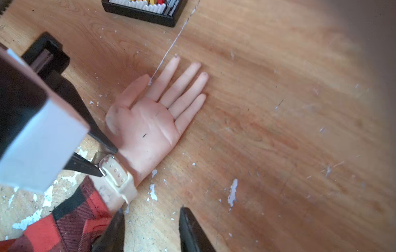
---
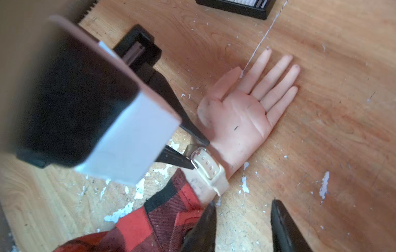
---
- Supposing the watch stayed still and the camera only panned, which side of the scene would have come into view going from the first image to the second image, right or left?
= left
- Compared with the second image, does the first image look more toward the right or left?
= right
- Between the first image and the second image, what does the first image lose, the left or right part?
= left
